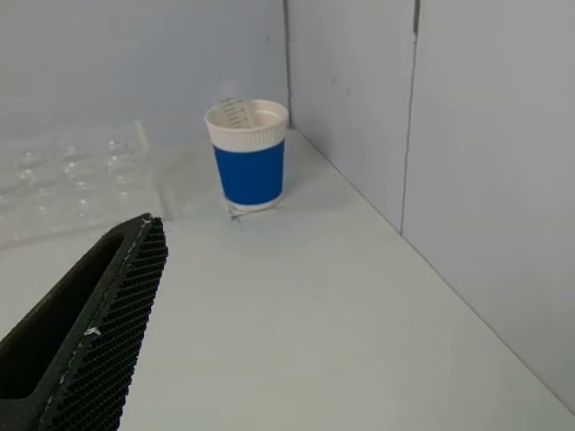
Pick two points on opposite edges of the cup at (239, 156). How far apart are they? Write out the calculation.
Real size ≈ 6.4 cm
Edge pixels: (216, 160), (283, 151)
Size in the image = √((283 − 216)² + (160 − 151)²) = 68 px
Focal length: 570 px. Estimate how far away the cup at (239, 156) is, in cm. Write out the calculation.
Depth = focal length × real size ÷ size in the image = 570 × 6.4 ÷ 68 = 53.6 cm
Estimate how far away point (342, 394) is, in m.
0.367
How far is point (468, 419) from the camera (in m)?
0.350
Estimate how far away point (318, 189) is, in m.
0.598
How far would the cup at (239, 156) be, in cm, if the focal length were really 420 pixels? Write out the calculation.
Depth = focal length × real size ÷ size in the image = 420 × 6.4 ÷ 68 = 39.5 cm
